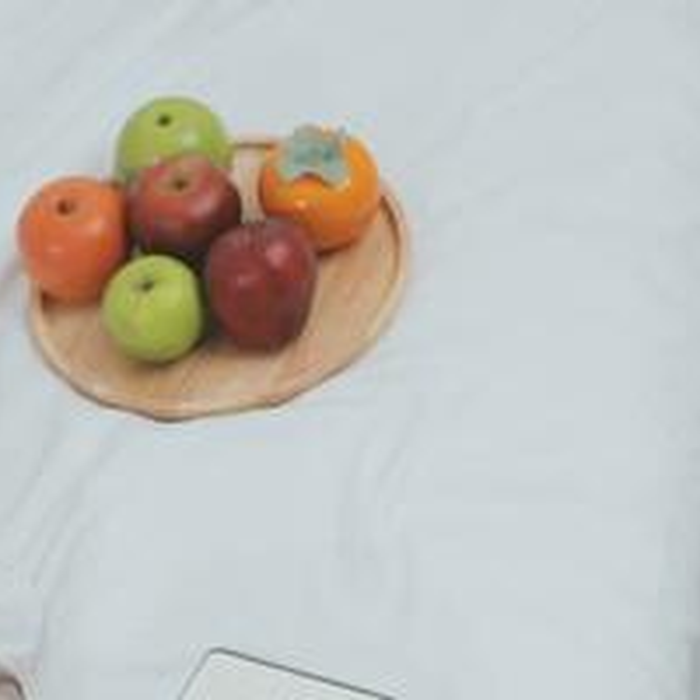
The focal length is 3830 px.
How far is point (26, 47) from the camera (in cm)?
284.5
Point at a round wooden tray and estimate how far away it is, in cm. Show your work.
Pixel: (222, 362)
Endpoints: (64, 379), (407, 274)
Span in the image = √((407 - 64)² + (379 - 274)²) = 359 px
True span ≈ 23.8 cm
Distance from the camera = focal length × true span / span in the image = 3830 × 23.8 / 359 = 253.9 cm
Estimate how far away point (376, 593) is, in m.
2.359
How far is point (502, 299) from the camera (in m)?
2.526
